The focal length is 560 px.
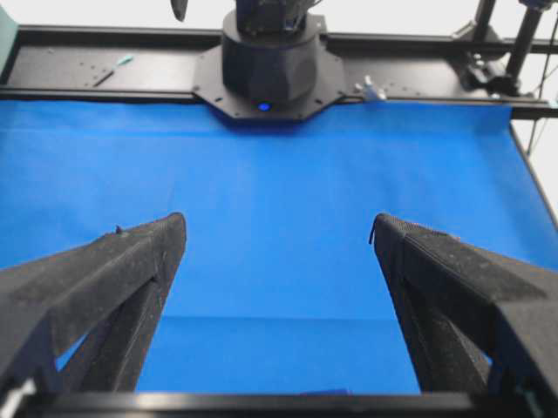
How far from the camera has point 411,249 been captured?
0.13m

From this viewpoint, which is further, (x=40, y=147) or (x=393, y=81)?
(x=393, y=81)

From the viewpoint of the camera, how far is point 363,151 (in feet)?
2.18

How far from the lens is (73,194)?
0.60m

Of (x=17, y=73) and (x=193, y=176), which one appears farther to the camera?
(x=17, y=73)

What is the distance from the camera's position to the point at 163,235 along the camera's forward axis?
0.474ft

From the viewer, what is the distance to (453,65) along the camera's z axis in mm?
808

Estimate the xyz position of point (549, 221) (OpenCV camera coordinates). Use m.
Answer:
(0.303, 0.017, 0.597)

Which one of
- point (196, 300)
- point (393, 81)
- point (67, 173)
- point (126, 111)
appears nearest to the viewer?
point (196, 300)

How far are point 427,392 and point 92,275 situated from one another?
0.250 ft

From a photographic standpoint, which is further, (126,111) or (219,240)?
(126,111)

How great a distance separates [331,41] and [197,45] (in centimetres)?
20.0

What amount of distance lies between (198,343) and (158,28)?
0.53 m

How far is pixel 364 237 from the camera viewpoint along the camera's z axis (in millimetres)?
573

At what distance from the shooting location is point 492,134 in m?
0.70

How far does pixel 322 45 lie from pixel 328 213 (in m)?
0.34

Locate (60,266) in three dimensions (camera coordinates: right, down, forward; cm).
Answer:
(-4.2, 1.2, 11.2)

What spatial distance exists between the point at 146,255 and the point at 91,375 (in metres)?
0.03

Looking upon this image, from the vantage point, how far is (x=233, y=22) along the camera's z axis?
680 mm

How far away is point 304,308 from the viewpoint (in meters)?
0.51

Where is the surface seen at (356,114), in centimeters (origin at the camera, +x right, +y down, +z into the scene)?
(11.0, -11.5, 70.1)

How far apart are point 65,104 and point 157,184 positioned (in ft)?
0.63

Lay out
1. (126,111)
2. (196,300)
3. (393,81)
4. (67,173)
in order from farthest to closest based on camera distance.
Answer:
1. (393,81)
2. (126,111)
3. (67,173)
4. (196,300)
